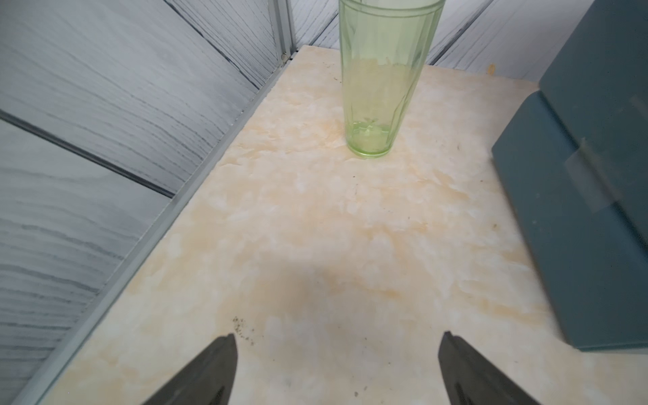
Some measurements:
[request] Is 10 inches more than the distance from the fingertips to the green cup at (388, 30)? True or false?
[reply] True
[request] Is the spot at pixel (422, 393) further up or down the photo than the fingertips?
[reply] Down
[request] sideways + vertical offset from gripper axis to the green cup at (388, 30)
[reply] Right 1.6 inches / up 4.9 inches
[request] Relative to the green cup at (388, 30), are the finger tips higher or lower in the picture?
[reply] Lower
